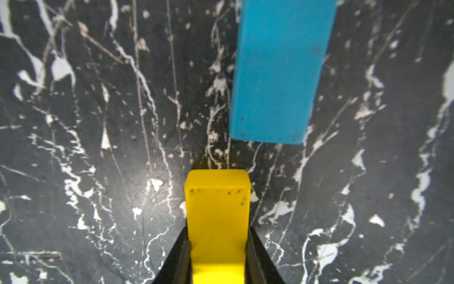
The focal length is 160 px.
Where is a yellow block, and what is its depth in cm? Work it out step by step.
Location: (216, 189)
Edges: (187, 226), (248, 226)
Size in pixels = 248 - 187 = 61 px
True size ≈ 2.6 cm
Distance from the camera = focal length * true size / size in pixels = 160 * 2.6 / 61 = 6.8 cm
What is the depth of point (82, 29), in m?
0.061
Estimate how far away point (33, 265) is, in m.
0.102
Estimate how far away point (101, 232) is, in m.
0.094
